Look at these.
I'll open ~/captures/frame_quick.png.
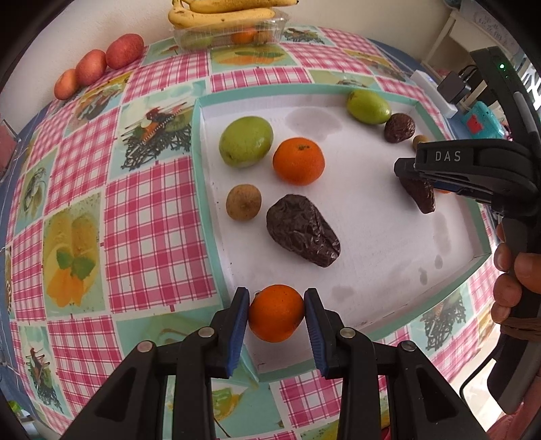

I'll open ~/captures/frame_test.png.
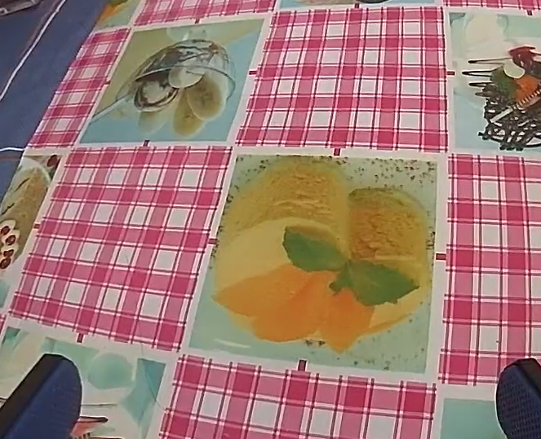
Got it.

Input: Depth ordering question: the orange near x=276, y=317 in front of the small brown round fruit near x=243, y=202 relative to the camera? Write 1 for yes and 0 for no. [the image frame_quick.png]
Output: 1
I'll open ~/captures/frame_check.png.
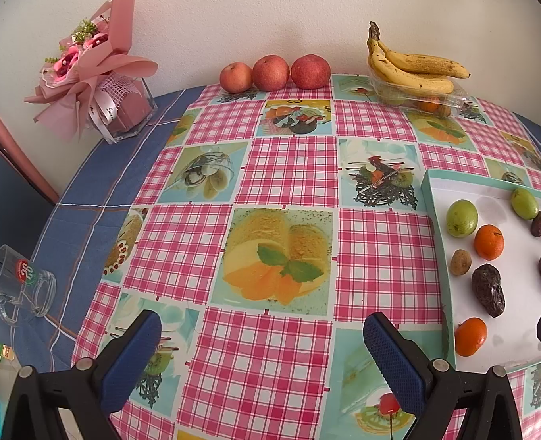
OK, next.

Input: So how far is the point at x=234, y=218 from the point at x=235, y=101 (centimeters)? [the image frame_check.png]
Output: 28.1 cm
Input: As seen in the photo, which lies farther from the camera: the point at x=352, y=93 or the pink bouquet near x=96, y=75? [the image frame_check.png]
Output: the point at x=352, y=93
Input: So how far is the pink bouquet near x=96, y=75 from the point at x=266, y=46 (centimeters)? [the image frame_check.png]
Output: 34.9 cm
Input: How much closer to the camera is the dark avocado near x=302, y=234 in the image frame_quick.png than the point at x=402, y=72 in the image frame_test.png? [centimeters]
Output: 16.9 cm
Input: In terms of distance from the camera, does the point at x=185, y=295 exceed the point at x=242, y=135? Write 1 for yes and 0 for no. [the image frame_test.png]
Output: 0
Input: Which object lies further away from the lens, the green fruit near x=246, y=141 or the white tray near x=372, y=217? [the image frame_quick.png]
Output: the white tray
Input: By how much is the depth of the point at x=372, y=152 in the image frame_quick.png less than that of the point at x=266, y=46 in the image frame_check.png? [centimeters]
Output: 25.6 cm
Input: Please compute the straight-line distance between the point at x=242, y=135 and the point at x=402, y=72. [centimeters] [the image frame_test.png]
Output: 10.7 cm
